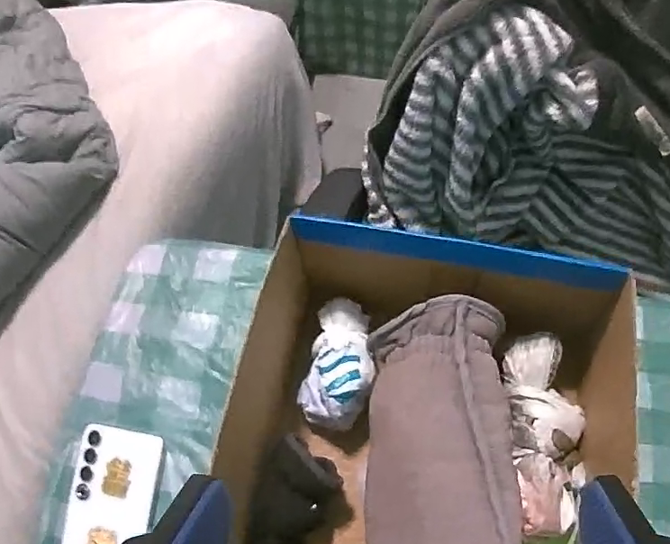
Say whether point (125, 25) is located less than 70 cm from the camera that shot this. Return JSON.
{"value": false}
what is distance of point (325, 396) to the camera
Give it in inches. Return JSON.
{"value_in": 14.3}
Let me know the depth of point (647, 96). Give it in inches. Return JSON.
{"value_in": 18.6}
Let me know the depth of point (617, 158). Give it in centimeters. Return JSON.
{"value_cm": 55.7}
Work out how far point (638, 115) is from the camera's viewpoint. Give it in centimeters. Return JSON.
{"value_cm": 47.8}
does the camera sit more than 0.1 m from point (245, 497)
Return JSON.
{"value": true}
